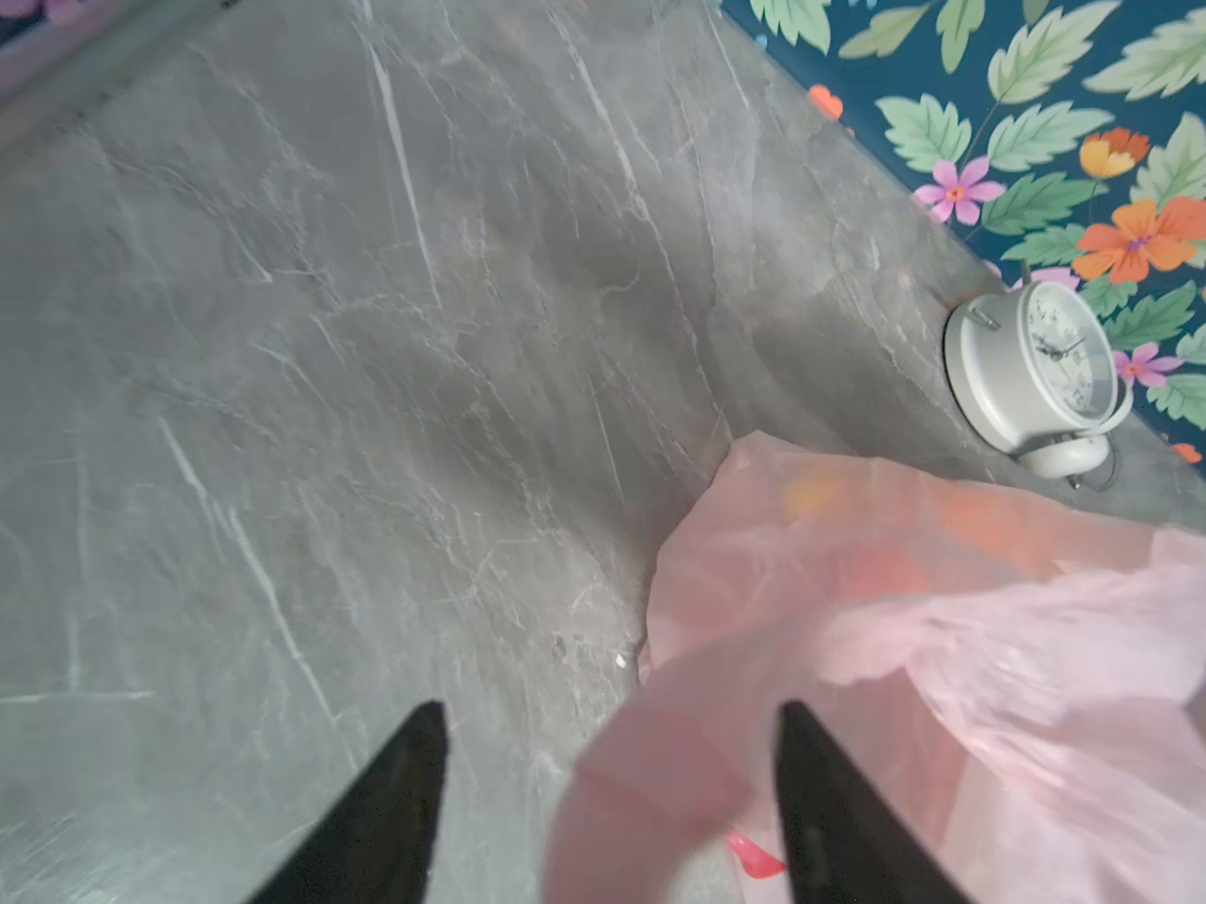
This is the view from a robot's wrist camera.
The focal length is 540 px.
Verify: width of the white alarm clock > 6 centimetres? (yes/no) yes
